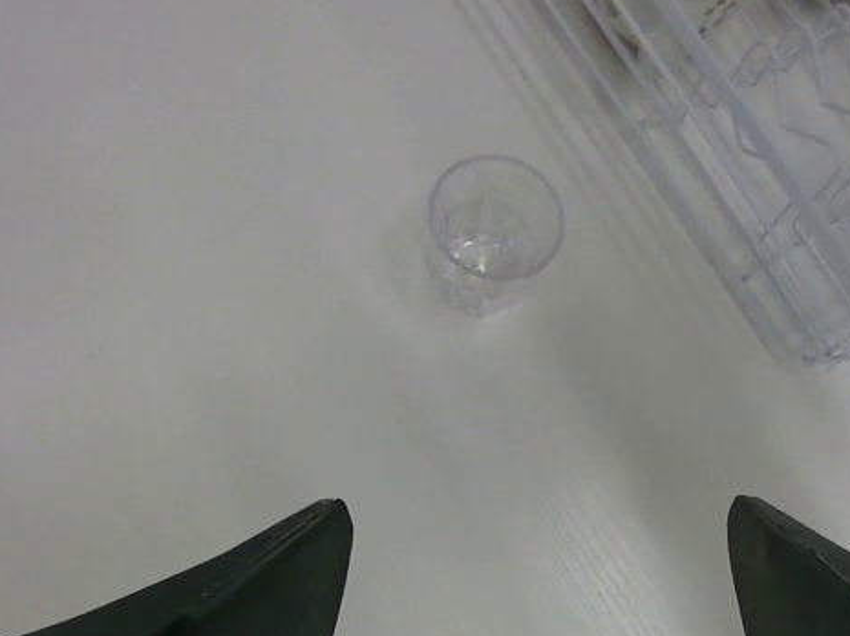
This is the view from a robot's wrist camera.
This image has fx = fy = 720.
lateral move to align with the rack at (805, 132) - 7 in right.
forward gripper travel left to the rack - 14 in.
